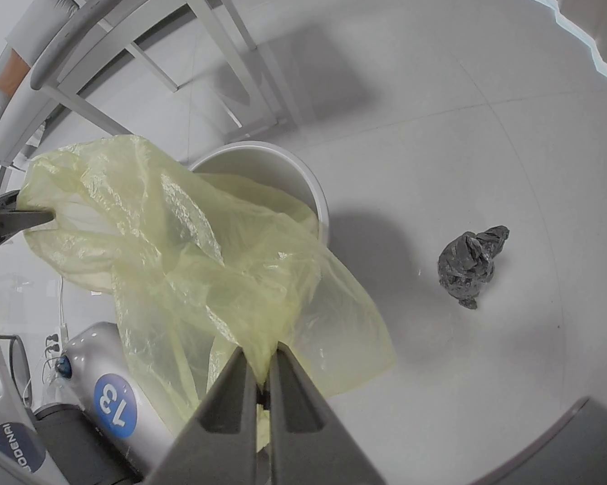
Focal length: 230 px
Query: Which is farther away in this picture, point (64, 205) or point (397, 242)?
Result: Point (397, 242).
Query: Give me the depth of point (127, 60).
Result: Looks like 34.9 in.
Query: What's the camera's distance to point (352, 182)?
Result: It's about 18.7 in away.
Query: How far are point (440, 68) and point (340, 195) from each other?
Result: It's about 17.1 in.
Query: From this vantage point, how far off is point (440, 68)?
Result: Approximately 18.4 in.
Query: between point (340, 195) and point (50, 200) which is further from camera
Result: Point (340, 195) is more distant.
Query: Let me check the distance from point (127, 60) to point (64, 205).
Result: That's roughly 59.6 in.
